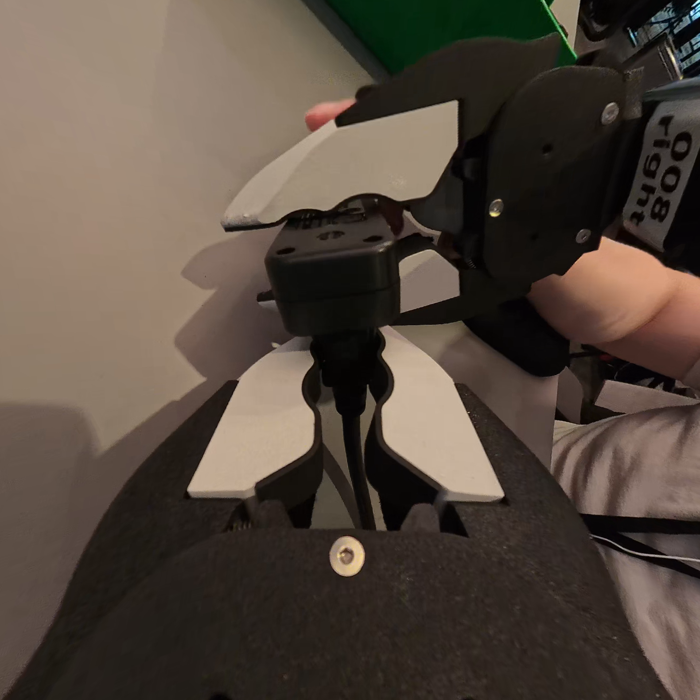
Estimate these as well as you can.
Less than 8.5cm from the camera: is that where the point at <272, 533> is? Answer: Yes
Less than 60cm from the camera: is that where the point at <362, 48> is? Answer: Yes
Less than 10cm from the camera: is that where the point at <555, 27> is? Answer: No
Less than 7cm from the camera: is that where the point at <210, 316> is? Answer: No
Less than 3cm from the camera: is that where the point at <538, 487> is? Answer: No
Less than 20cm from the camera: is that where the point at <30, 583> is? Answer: Yes
